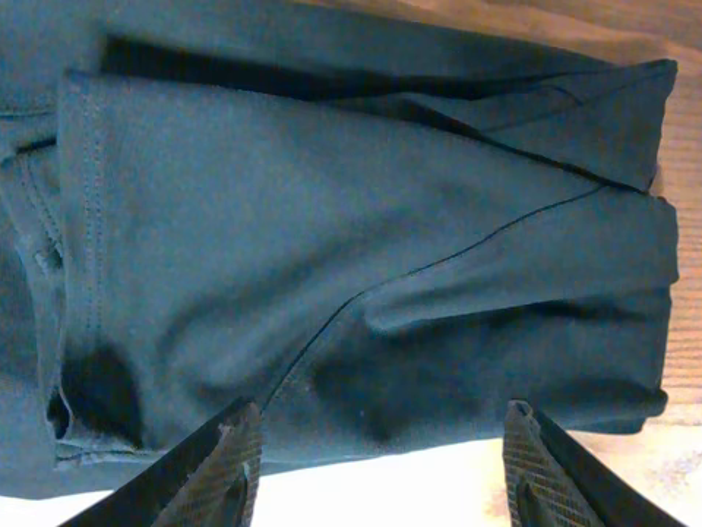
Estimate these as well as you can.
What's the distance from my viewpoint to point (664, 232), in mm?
195 millimeters.
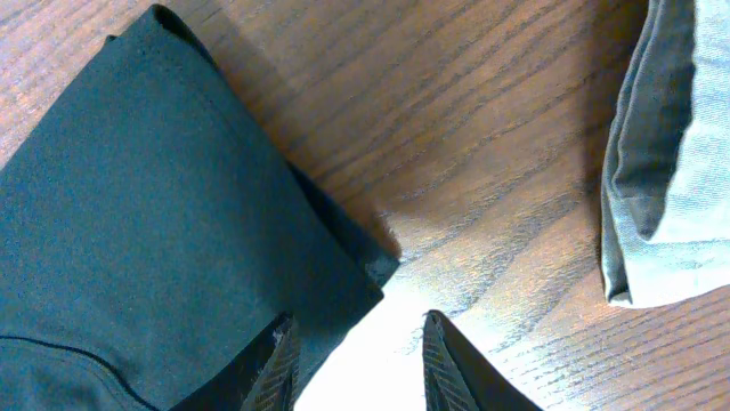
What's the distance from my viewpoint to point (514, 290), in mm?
130 millimeters.
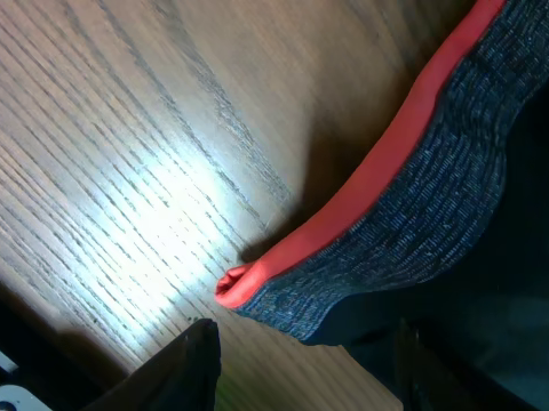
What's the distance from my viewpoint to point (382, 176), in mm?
112 millimeters.
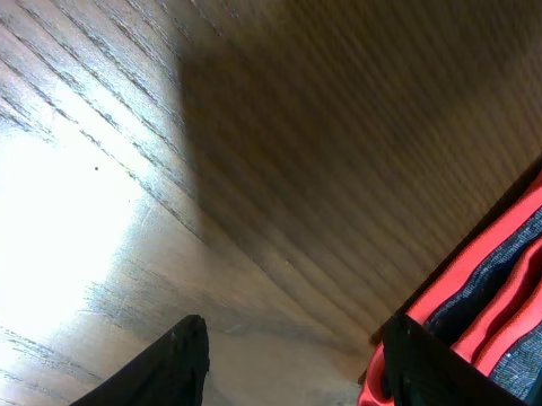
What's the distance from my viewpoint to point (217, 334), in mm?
148 millimeters.
